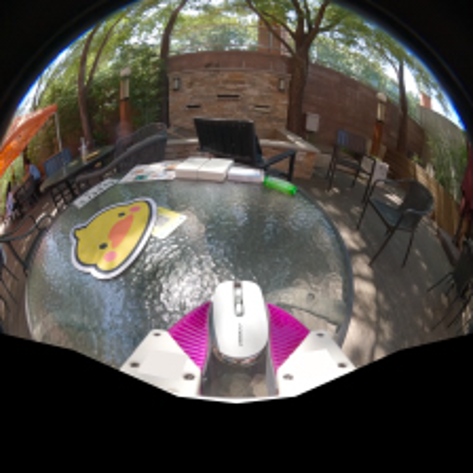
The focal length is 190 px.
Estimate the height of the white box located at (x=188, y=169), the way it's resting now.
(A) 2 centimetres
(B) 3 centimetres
B
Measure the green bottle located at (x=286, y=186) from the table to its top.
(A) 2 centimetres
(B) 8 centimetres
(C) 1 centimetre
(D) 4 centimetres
A
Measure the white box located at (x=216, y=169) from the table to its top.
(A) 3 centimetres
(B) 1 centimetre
A
